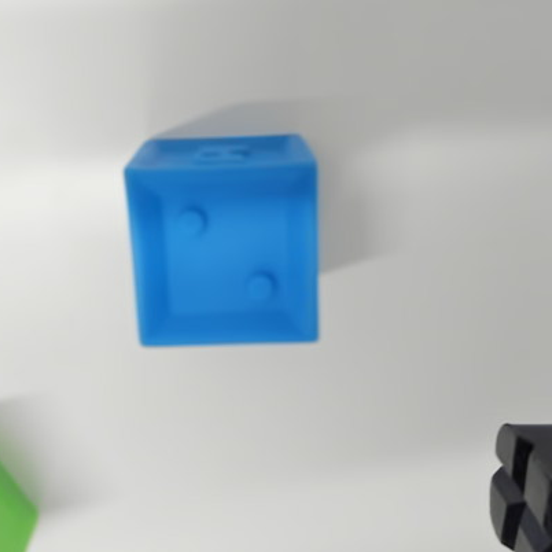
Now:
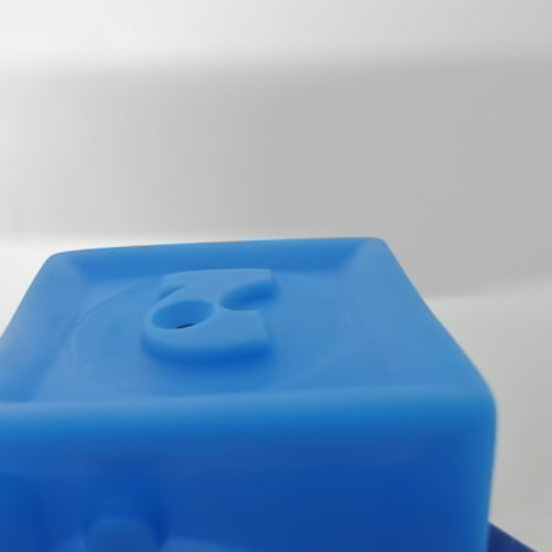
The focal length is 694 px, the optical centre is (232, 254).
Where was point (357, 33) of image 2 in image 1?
[216, 108]
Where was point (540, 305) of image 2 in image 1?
[398, 297]
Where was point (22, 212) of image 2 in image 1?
out of view
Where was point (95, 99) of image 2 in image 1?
[23, 182]
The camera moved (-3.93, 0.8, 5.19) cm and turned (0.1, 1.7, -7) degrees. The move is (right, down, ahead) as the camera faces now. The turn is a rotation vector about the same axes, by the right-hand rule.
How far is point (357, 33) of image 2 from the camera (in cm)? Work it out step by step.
Match in image 1: (216, 108)
Lens distortion: small
With the camera's turn undone = (216, 108) rotated by (-0.1, -1.7, 7) degrees = (213, 107)
Disparity in x = 213 − 357 = -144 px
Pixels from centre = 213 − 232 = -19 px
Depth = (focal length × move right − pixels from centre × move ahead) / disparity = (694 × (-3.93) − (-19) × 5.19) / (-144) = (-2727.42 − (-98.61)) / (-144) = -2628.81 / (-144) = 18.3 cm
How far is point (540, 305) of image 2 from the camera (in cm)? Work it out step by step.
Match in image 1: (398, 297)
Lens distortion: small
With the camera's turn undone = (398, 297) rotated by (-0.1, -1.7, 7) degrees = (370, 316)
Disparity in x = 370 − 540 = -170 px
Pixels from centre = 370 − 232 = 138 px
Depth = (focal length × move right − pixels from centre × move ahead) / disparity = (694 × (-3.93) − 138 × 5.19) / (-170) = (-2727.42 − 716.22) / (-170) = -3443.64 / (-170) = 20.3 cm
